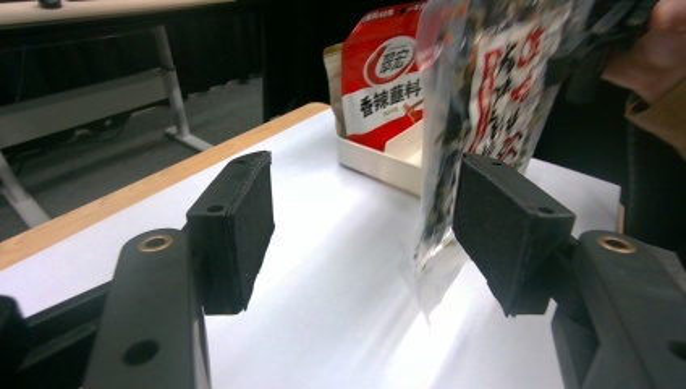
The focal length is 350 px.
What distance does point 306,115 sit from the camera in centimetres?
71.4

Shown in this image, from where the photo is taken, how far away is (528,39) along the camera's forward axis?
0.197 metres

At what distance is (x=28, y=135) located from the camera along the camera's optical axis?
1.374 meters

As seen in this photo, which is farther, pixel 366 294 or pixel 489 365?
pixel 366 294

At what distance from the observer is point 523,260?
3.10 inches

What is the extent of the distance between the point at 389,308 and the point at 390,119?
0.280 metres

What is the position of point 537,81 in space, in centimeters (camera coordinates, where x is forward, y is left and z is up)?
(23.0, -12.9, 7.4)

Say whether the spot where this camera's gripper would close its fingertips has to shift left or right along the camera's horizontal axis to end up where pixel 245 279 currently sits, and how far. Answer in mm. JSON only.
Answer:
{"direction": "left", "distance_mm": 28}

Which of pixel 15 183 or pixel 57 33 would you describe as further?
pixel 15 183

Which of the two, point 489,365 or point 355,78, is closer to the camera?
point 489,365

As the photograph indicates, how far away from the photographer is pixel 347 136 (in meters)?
0.494

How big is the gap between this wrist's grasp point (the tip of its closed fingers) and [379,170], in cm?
38.1

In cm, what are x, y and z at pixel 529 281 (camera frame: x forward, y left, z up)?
(8.0, -4.3, -2.0)

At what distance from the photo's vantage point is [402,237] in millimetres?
410

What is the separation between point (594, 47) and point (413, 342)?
267 mm

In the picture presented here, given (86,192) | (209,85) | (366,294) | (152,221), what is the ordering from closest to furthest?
(366,294), (152,221), (86,192), (209,85)

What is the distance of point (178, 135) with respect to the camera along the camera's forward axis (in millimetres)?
1877

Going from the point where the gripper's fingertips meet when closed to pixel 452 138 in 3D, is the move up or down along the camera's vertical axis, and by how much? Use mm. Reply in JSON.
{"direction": "up", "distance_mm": 25}

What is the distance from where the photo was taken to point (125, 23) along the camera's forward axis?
1022 mm

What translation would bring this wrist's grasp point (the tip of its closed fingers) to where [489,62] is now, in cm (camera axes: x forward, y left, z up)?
(7.0, -7.0, 6.3)

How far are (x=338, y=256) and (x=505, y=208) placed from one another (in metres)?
0.304

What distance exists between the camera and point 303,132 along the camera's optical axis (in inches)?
24.49

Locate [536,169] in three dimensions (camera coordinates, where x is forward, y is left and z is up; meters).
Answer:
(0.551, -0.305, 0.040)

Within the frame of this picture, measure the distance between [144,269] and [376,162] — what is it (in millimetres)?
429

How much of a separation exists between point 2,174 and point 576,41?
179.6 centimetres

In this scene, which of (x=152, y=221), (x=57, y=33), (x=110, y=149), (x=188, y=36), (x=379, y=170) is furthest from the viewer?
(x=188, y=36)

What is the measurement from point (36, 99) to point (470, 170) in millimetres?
1791
